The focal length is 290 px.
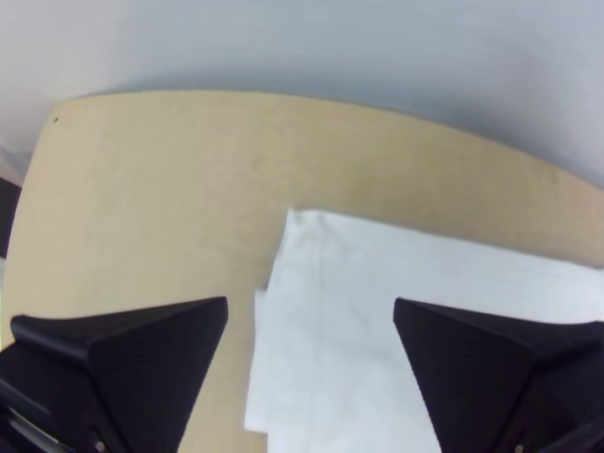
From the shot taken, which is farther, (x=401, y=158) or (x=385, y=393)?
(x=401, y=158)

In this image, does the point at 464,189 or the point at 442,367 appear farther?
the point at 464,189

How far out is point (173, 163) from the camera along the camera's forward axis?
0.742 ft

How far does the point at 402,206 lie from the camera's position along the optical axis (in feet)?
0.701

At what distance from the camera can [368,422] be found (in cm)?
17.1

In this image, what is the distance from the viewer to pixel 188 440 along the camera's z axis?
17.2 cm

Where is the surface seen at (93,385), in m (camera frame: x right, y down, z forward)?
(-0.039, 0.029, 0.037)

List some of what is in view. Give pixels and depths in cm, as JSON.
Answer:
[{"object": "shirt", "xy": [364, 277], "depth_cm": 20.2}]

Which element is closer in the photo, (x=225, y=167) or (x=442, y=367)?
(x=442, y=367)

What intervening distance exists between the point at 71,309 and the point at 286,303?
20.5 cm

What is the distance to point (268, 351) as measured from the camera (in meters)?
0.190

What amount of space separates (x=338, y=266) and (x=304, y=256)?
26 millimetres

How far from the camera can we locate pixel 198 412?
178 mm

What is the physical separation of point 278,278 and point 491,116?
0.258 meters

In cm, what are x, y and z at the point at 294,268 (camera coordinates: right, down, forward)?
(-0.6, 3.0, 20.4)

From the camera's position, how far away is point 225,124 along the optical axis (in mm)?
234

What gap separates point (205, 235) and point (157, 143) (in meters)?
0.103

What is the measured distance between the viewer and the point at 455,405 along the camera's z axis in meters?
0.059
